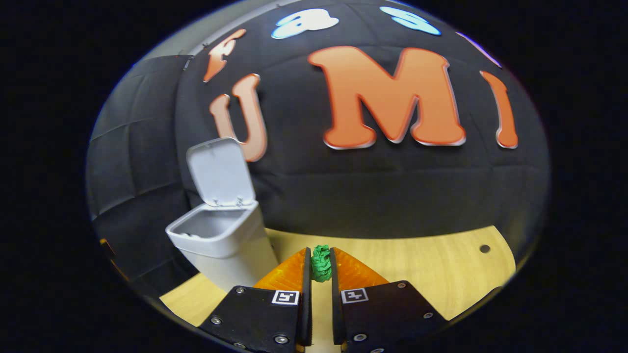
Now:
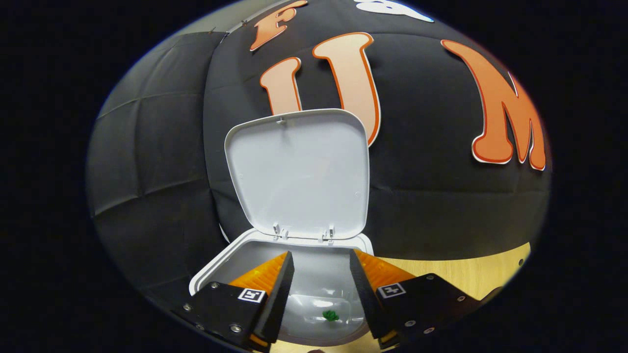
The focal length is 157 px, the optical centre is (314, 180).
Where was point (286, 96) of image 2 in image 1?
[223, 122]
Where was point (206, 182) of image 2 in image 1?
[180, 183]
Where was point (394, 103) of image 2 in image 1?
[278, 118]
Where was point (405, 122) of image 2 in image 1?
[286, 129]
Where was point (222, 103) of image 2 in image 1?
[187, 125]
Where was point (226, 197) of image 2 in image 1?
[195, 193]
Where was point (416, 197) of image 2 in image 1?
[307, 180]
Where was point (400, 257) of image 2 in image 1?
[323, 232]
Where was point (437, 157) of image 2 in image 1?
[312, 149]
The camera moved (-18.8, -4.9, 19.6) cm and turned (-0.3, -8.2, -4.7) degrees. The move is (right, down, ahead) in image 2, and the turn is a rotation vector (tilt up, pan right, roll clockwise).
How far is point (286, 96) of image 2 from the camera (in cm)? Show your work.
In image 1: (223, 122)
Lens distortion: too large to triangulate
Depth by eye ≈ 33.4 cm
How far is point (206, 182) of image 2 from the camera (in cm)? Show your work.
In image 1: (180, 183)
Lens distortion: too large to triangulate
Depth by eye ≈ 51.0 cm
